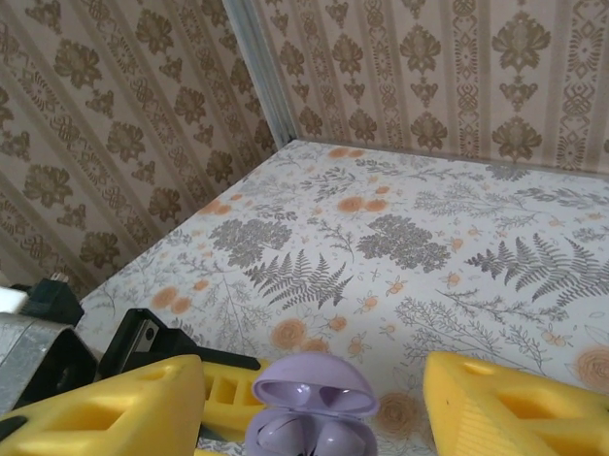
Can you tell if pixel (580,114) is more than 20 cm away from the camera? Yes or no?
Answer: Yes.
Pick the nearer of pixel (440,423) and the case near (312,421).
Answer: Pixel (440,423).
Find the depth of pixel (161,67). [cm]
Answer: Roughly 67.8 cm.
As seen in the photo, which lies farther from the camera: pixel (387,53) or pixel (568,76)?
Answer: Pixel (387,53).
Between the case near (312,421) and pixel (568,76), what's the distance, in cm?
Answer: Roughly 52.6 cm.
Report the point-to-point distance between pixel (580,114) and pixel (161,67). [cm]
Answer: Roughly 66.0 cm.
